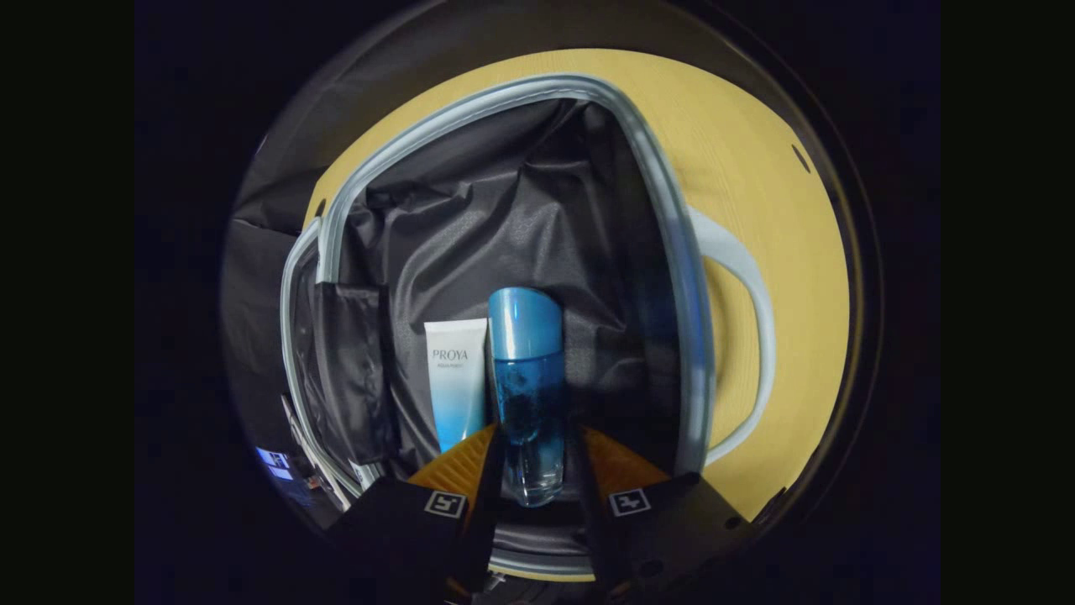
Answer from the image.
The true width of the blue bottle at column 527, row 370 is 3.6 centimeters.
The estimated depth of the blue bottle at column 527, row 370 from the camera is 12.6 centimeters.
